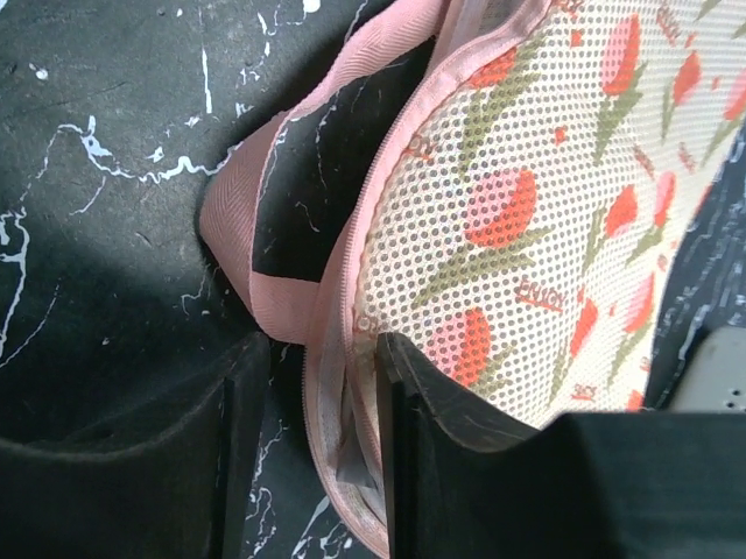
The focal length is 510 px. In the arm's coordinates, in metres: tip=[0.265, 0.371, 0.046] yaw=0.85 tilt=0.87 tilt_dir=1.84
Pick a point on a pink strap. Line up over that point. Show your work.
Pink strap: at (278, 297)
Going straight down, the gripper lands at: (321, 342)
Offset right in the picture ~ -0.006 m
Offset up in the picture ~ 0.012 m
Picture right, in the arm's axes = (cos(yaw), sin(yaw)) = (cos(0.85), sin(0.85)) = (0.660, 0.751)
Picture up, in the arm's axes = (-sin(yaw), cos(yaw)) = (-0.751, 0.660)
Move = offset right * picture right + offset up * picture up = -0.006 * (0.660, 0.751) + 0.012 * (-0.751, 0.660) = (-0.013, 0.003) m
Goal = tip + move = (0.265, 0.371) + (-0.013, 0.003) = (0.252, 0.374) m
Length of the move = sqrt((-0.013)**2 + 0.003**2) = 0.013 m
Lined up already (within 0.02 m)? 0.013 < 0.02, so yes
